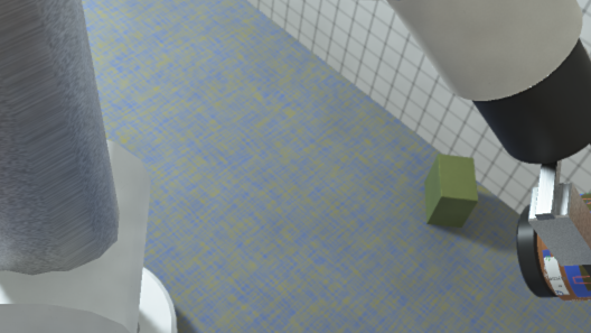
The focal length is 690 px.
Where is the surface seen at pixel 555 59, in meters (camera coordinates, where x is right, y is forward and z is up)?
(0.121, 0.317, 0.049)

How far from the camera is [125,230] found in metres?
0.42

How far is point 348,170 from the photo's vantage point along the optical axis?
71.1 centimetres

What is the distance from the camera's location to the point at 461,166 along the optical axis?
665 mm

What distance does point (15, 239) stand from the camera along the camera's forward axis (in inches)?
13.54

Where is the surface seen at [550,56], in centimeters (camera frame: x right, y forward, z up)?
(11.7, 31.5, 5.1)

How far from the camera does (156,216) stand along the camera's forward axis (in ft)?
2.15

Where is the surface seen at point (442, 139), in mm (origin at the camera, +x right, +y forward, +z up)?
(244, 1135, 44)

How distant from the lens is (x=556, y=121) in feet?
1.14

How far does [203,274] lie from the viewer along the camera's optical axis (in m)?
0.63

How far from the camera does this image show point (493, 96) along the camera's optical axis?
0.33 m

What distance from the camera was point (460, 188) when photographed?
0.65 metres
